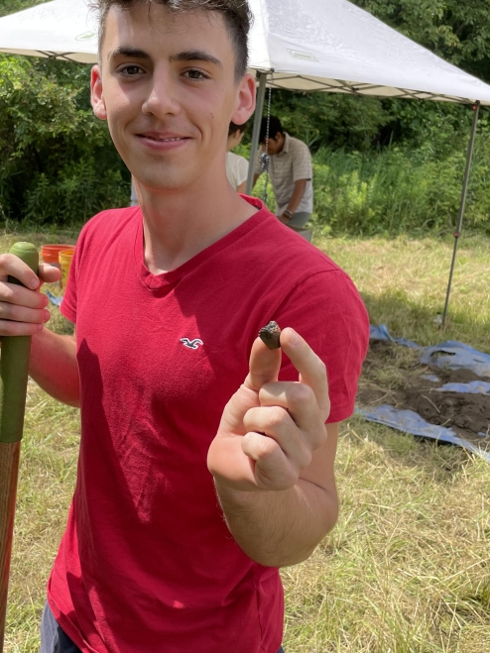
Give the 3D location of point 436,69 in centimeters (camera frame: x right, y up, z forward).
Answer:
(166, 223, 680)

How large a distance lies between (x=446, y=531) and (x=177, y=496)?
3.02 m

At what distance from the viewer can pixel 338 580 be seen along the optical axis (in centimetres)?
344

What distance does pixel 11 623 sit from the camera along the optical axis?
3106mm

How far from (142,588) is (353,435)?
3.87 meters

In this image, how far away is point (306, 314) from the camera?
1148 millimetres

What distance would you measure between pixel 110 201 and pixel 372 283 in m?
4.54

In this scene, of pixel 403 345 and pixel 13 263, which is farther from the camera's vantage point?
pixel 403 345

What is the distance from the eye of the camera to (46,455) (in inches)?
170

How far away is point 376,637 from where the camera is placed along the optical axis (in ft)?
9.80

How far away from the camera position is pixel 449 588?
11.3 feet

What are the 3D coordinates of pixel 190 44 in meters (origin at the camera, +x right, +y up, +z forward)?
(-0.09, 0.45, 1.23)

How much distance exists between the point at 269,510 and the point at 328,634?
7.52ft

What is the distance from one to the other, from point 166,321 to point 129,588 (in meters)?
0.45

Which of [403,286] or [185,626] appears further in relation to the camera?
[403,286]

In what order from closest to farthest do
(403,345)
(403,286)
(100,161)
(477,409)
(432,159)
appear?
1. (477,409)
2. (403,345)
3. (403,286)
4. (100,161)
5. (432,159)

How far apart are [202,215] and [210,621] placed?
670mm

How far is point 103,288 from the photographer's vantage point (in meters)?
1.41

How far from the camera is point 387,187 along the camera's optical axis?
1351cm

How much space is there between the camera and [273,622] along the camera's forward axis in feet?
4.49

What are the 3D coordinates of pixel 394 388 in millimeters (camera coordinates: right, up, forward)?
(1143, -479, 6010)

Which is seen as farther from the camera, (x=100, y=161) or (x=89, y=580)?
(x=100, y=161)

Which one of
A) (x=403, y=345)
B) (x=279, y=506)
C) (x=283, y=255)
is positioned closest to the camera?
(x=279, y=506)
